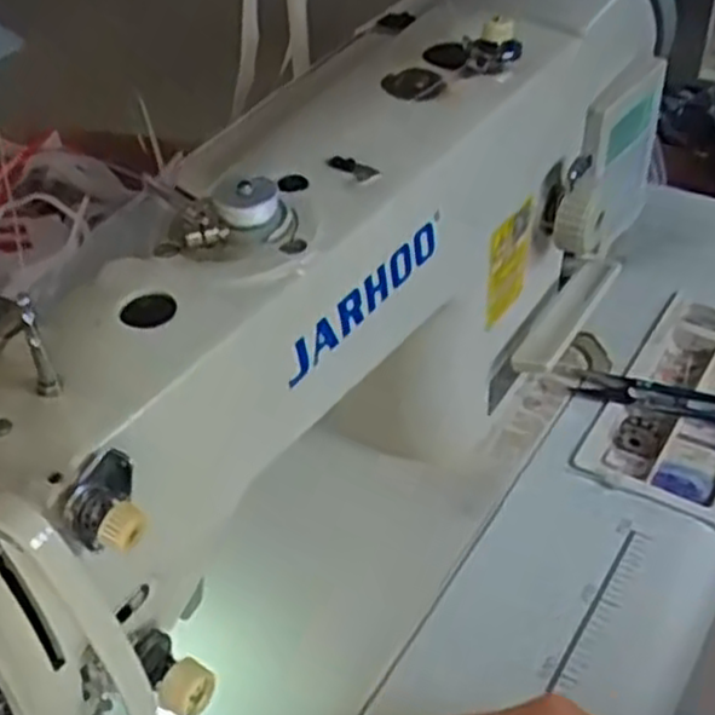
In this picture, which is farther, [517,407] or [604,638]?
[517,407]

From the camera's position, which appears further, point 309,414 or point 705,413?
point 705,413

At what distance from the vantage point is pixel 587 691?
0.47 meters

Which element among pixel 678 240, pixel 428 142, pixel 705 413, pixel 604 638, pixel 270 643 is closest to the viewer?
pixel 428 142

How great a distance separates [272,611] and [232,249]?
264 mm

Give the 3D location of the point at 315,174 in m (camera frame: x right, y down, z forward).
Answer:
(-0.018, -0.078, 0.405)

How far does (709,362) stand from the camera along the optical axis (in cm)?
63.9

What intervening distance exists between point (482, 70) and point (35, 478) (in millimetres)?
294

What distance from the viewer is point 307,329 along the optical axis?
37.1 centimetres

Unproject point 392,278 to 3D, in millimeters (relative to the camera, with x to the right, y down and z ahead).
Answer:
(15, -34, 411)

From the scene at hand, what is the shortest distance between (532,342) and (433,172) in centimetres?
14.1

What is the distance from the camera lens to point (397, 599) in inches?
21.97

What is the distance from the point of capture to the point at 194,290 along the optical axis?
1.149 feet

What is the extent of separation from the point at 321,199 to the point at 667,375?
33.8 cm

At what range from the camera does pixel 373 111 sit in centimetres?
44.3

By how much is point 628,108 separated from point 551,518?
0.24m

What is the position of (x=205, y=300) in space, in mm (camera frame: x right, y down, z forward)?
(-57, -21, 347)

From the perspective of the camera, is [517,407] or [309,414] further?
[517,407]

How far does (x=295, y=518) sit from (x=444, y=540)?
88 millimetres

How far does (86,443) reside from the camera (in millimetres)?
296

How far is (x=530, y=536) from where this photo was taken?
0.54 m

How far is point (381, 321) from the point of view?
0.41m

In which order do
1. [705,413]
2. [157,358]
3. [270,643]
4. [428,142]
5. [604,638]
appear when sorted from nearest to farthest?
[157,358] → [428,142] → [604,638] → [270,643] → [705,413]
